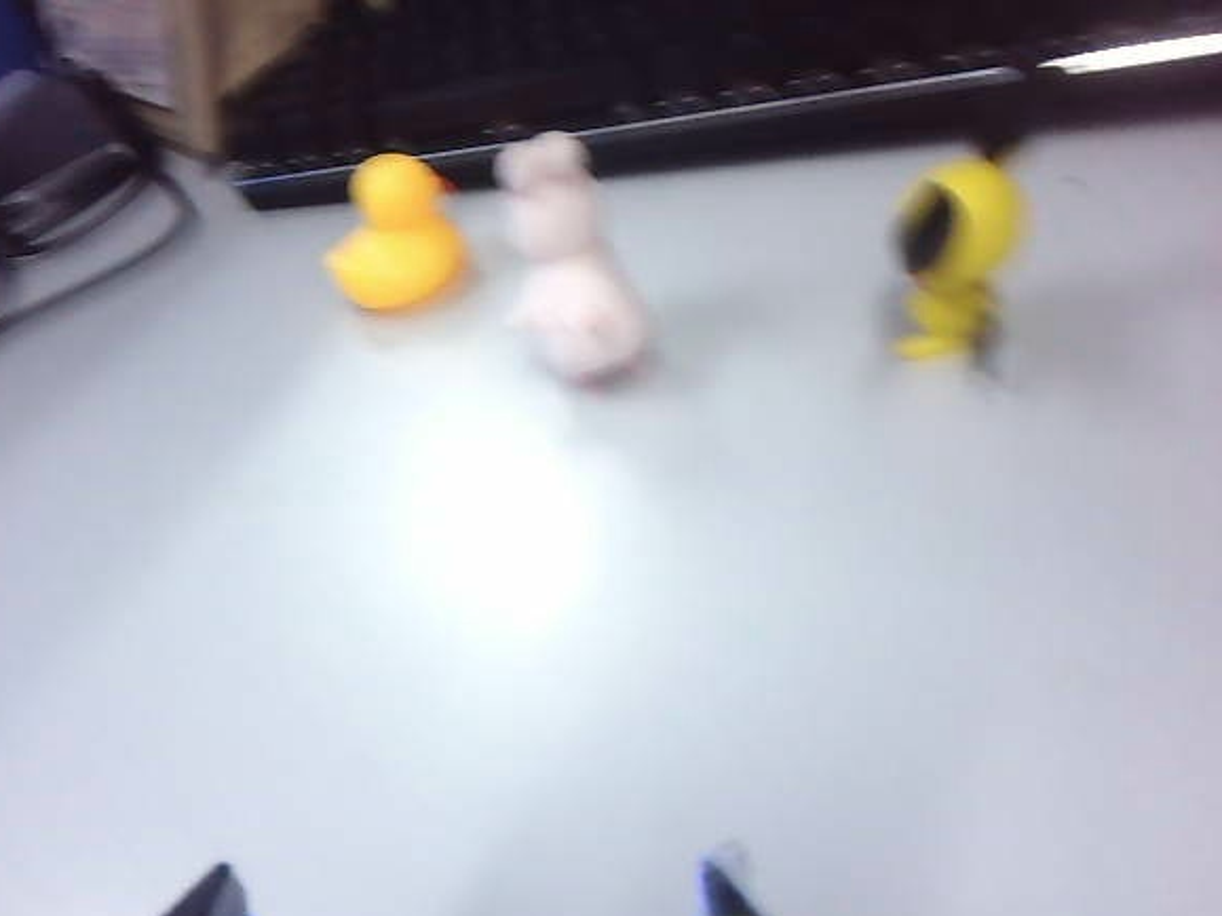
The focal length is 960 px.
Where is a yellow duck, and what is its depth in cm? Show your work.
Location: (408, 252)
Endpoints: (366, 161), (409, 304)
Apparent span = sqrt((409 - 366)^2 + (304 - 161)^2) = 149 px
Real span: about 5.2 cm
Distance = focal length * real span / apparent span = 960 * 5.2 / 149 = 33.5 cm
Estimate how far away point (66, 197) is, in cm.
49.5
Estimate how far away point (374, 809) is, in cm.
21.1
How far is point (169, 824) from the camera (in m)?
0.22
